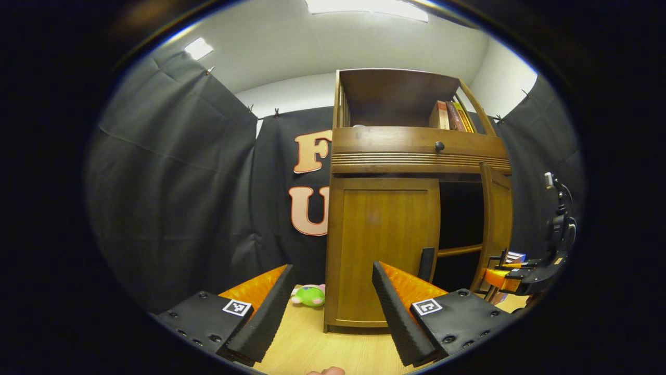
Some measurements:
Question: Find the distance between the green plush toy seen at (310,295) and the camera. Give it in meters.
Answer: around 0.594 meters

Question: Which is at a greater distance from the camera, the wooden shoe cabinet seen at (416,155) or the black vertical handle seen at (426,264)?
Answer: the wooden shoe cabinet

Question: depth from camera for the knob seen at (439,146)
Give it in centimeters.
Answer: around 35.5 centimeters

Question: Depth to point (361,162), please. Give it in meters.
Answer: around 0.416 meters

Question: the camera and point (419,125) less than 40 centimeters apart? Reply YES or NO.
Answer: NO

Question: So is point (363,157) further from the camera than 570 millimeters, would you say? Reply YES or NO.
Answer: NO

